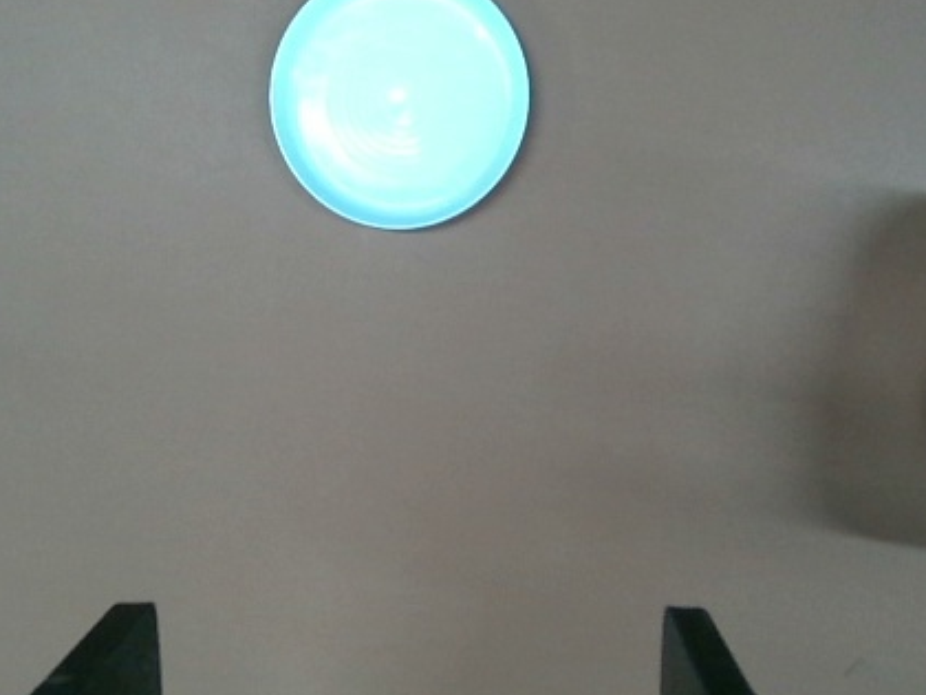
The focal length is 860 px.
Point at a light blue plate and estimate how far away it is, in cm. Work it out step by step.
Pixel: (400, 78)
Edges: (272, 95), (528, 95)
Apparent size = 528 - 272 = 256 px
Physical size ≈ 18.4 cm
Distance from the camera = focal length * physical size / apparent size = 860 * 18.4 / 256 = 61.8 cm
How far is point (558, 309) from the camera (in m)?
0.635
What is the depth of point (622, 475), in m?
0.647
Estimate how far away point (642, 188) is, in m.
0.621
